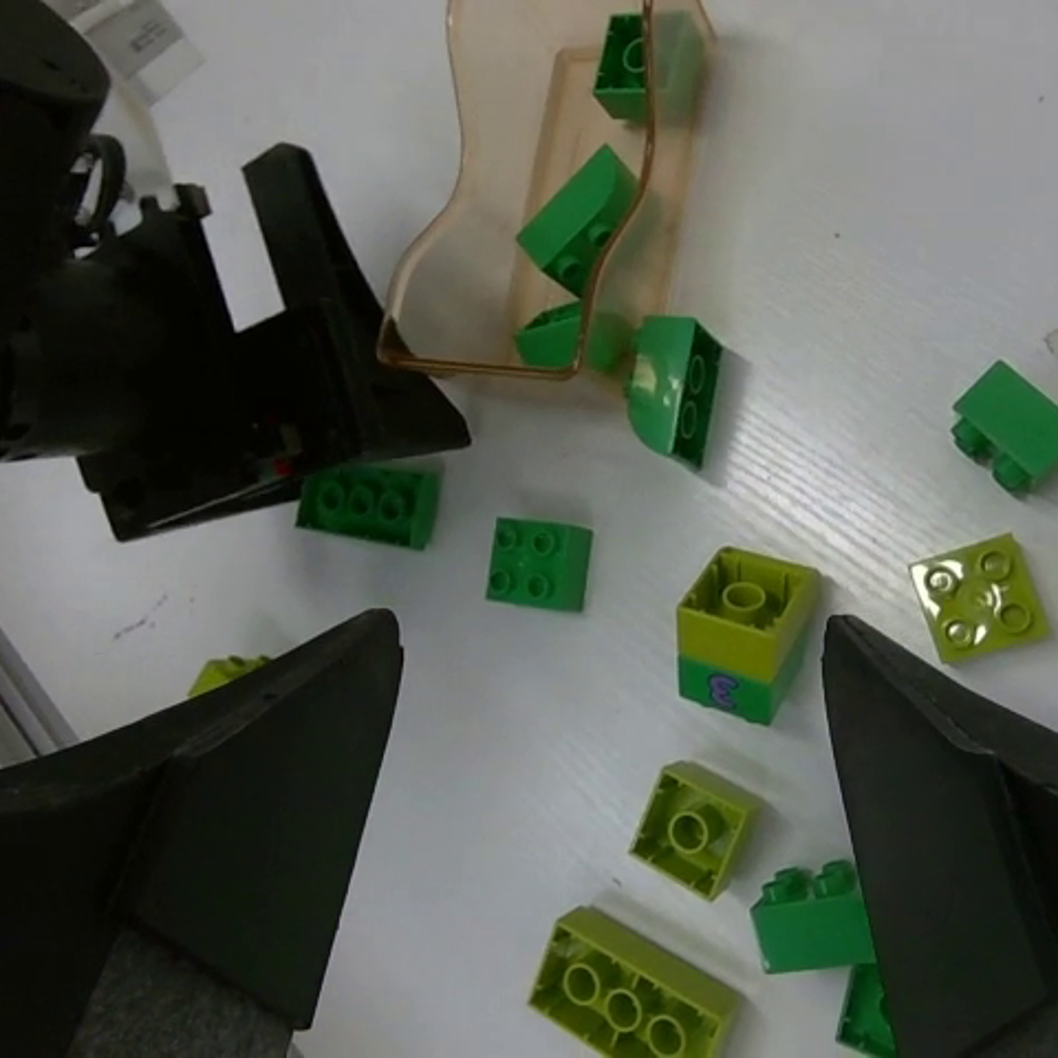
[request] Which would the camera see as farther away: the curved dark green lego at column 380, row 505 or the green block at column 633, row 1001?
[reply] the curved dark green lego
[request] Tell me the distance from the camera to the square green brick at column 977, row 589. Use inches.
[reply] ~10.0 in
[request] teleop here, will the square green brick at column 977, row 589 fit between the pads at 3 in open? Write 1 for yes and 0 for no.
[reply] 1
